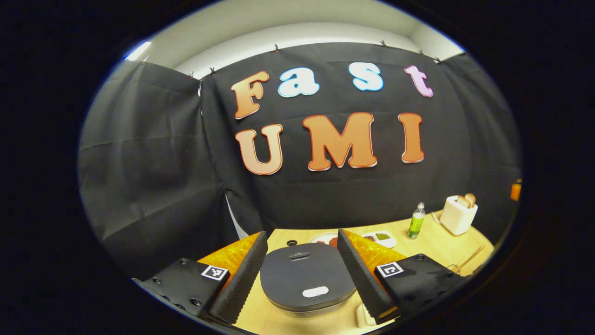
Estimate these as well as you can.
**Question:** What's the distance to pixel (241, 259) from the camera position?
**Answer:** about 8.9 cm

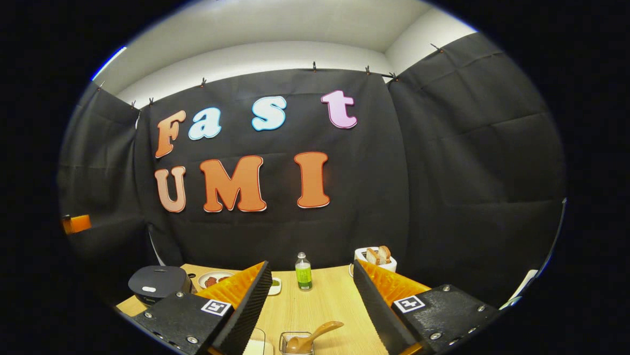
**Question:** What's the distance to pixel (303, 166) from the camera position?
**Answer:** about 86.9 cm

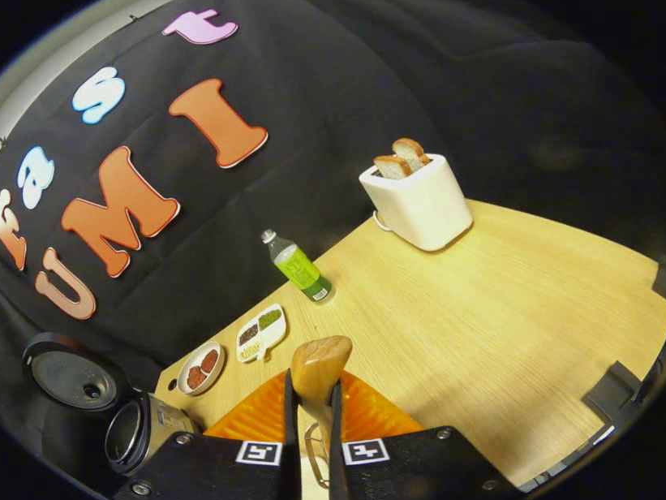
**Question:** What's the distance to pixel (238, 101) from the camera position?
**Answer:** about 57.2 cm

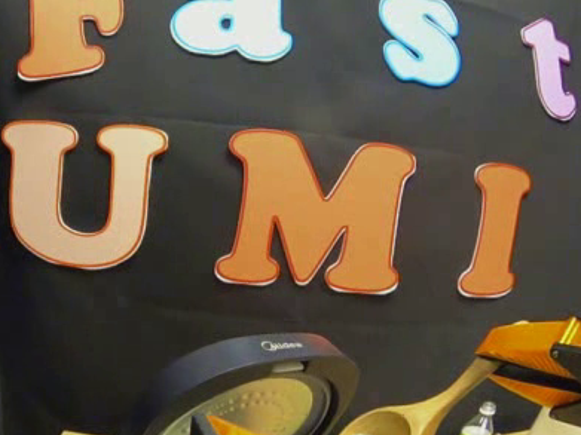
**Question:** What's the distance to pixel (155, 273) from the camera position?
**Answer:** about 87.1 cm

